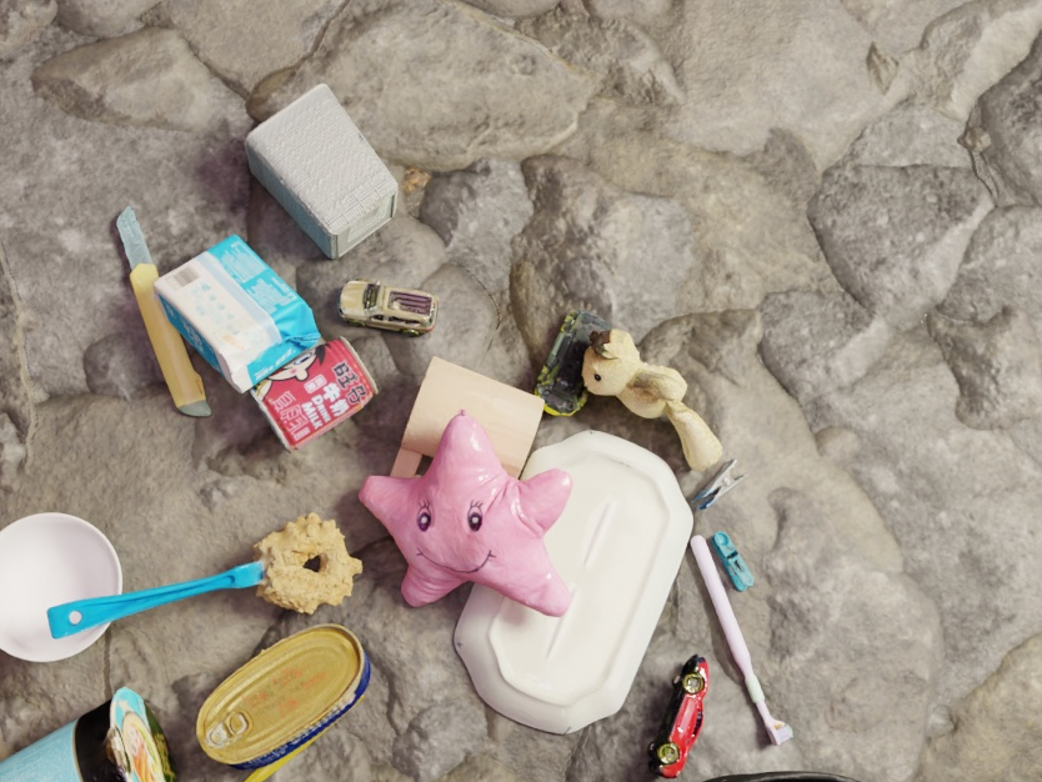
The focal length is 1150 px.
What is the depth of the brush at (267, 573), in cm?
93.3
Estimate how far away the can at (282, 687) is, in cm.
94.0
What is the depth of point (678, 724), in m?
0.949
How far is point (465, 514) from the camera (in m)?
0.906
